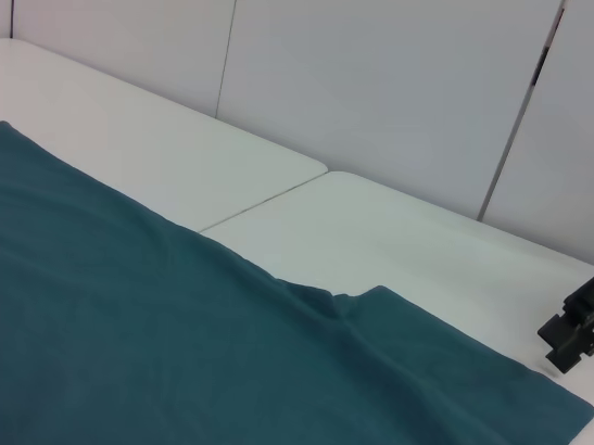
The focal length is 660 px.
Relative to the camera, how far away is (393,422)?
40.1 centimetres

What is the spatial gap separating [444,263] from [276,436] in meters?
0.32

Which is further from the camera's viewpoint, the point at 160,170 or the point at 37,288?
the point at 160,170

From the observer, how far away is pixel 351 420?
1.294 feet

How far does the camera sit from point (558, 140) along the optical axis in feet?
2.30

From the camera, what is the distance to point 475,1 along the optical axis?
0.70 meters

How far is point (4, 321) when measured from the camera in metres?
0.41

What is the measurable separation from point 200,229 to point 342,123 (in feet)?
0.95

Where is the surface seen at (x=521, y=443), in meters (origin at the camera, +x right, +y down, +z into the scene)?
(0.138, 0.136, 0.412)

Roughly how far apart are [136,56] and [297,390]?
25.76 inches

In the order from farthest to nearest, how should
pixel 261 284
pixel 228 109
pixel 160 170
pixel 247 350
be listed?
pixel 228 109
pixel 160 170
pixel 261 284
pixel 247 350

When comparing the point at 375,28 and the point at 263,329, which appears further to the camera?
the point at 375,28

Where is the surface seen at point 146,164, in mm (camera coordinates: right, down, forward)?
(-159, -61, 695)

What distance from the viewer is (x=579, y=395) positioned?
0.48 metres

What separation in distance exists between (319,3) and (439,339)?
17.55 inches

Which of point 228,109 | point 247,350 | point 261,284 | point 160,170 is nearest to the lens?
point 247,350

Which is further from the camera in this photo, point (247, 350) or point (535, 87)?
point (535, 87)

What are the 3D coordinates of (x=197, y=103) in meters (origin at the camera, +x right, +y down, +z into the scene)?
(-0.136, -0.162, 0.901)

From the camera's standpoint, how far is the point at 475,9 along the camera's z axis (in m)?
0.70

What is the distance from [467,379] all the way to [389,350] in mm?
56

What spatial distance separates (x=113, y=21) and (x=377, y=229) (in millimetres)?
507

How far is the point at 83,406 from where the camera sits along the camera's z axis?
0.36 meters

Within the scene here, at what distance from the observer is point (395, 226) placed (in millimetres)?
693
